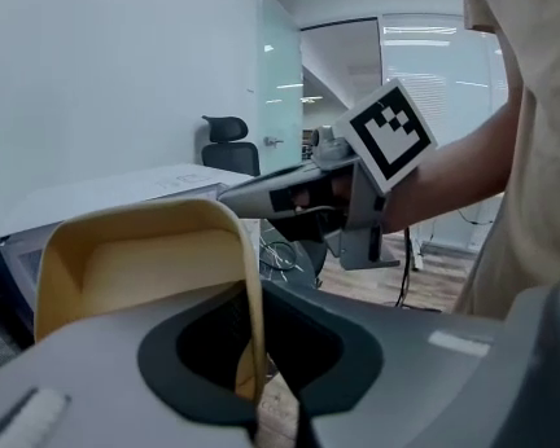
(1) Work out whether the point at (136, 84) or the thin yellow wall at (136, 259) is the more distant one.
[A] the point at (136, 84)
[B] the thin yellow wall at (136, 259)
Solution: [A]
(2) From the camera, how far is the point at (86, 161)?
[A] 33 cm
[B] 81 cm
[C] 52 cm
Solution: [C]
(3) Which is closer: the point at (262, 61), the point at (108, 124)?
[A] the point at (108, 124)
[B] the point at (262, 61)
Solution: [A]
(4) Estimate how far the point at (86, 161) lies from the thin yellow wall at (136, 259) in the physical scene.
[A] 22 cm
[B] 41 cm
[C] 11 cm
[D] 79 cm
Solution: [D]
(5) So is the point at (341, 167) further from the camera than 20 cm, would you say?
[A] No
[B] Yes
Solution: [A]
(6) How far apart are the point at (262, 61) and the point at (108, 124) in real space, point to point?
[A] 75 cm
[B] 232 cm
[C] 132 cm
Solution: [C]
